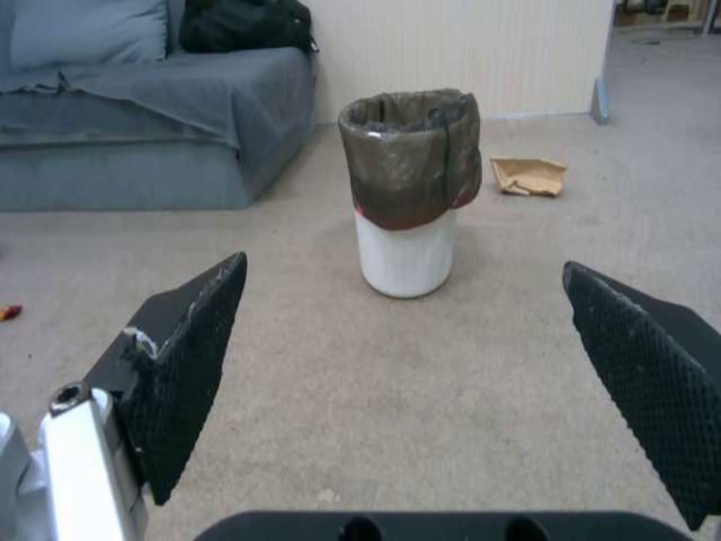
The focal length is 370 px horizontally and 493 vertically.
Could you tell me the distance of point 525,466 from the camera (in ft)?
1.513

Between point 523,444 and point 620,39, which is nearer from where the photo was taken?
point 523,444

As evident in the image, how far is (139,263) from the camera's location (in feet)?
3.023

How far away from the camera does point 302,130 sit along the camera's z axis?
1458 millimetres

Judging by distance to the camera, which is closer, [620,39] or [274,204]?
[274,204]

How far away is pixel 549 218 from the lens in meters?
0.914

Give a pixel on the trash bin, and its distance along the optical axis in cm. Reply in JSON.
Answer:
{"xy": [409, 188], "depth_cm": 60.9}

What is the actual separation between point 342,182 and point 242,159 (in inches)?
12.52

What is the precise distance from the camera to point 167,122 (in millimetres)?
1021

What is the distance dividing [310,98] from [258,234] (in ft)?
2.102

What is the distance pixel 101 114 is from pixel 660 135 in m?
1.806

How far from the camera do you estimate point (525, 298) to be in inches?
27.45

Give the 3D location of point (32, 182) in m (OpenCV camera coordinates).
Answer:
(-1.085, -0.228, 1.193)

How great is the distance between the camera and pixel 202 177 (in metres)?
1.088

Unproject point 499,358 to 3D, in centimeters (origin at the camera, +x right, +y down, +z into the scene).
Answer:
(22.2, 10.1, 59.5)

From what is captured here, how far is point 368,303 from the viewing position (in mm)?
726

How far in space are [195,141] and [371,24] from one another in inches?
34.52

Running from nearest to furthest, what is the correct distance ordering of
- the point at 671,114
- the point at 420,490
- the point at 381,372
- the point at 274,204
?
the point at 420,490 < the point at 381,372 < the point at 274,204 < the point at 671,114

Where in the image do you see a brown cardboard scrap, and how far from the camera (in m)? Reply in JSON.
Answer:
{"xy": [527, 176], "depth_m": 1.014}
